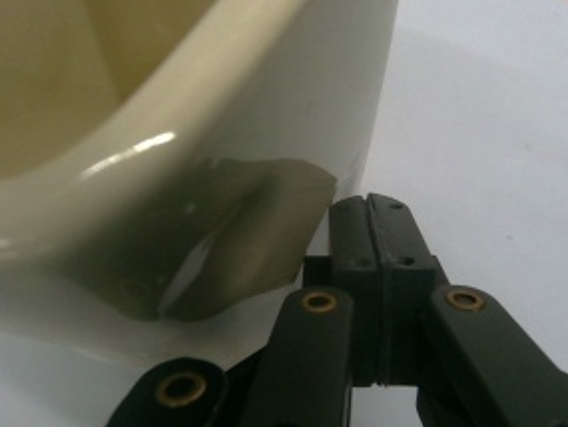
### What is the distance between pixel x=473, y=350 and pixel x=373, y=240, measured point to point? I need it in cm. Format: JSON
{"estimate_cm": 3.3}

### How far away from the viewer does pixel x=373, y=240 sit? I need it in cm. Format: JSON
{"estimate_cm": 8.6}

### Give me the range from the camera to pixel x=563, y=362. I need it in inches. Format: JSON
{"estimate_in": 4.8}

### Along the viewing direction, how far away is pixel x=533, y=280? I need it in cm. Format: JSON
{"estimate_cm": 13.2}

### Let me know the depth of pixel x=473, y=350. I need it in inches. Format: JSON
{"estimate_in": 2.3}

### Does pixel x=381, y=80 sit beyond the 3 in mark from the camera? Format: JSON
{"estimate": true}

